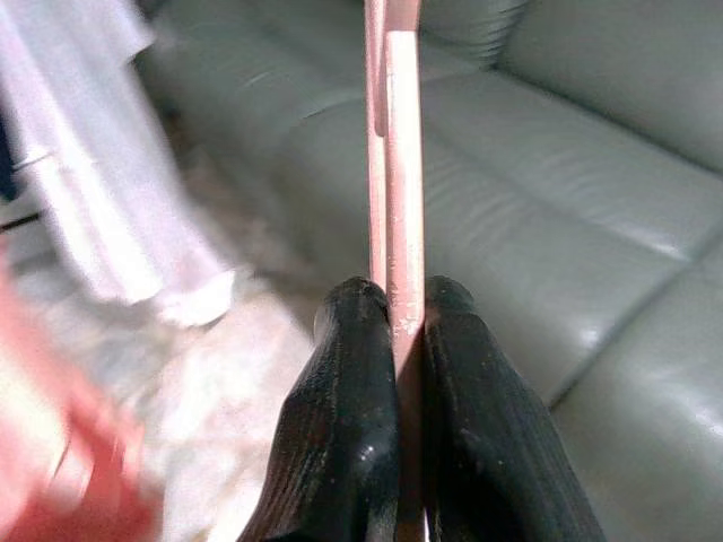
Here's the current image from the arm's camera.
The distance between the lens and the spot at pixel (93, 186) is 0.633m.
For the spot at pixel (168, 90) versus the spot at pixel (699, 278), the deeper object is the spot at pixel (168, 90).
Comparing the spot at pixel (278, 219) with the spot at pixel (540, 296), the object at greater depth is the spot at pixel (278, 219).
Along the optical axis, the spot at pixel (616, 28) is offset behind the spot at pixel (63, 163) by 0.215m.
